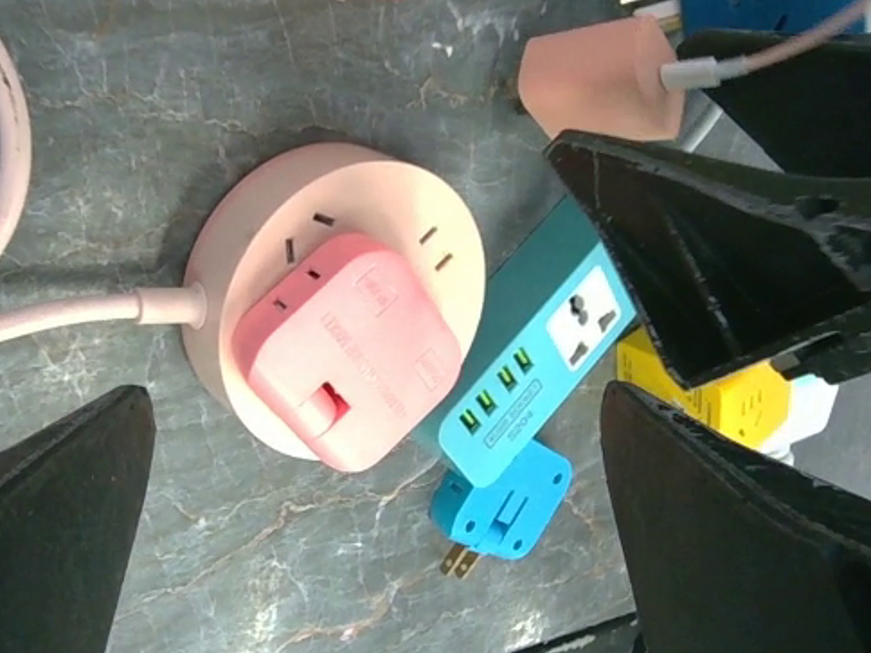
Operator: Printed on a clear overhead transparency and flipped over, which side of the pink plug at (346, 349) would the blue adapter at (558, 310) show up on, right or left?
Robot: Left
Operator: Were the pink plug at (346, 349) swapped with the blue adapter at (558, 310), would the pink plug at (346, 349) move toward the left side of the frame?
Robot: No
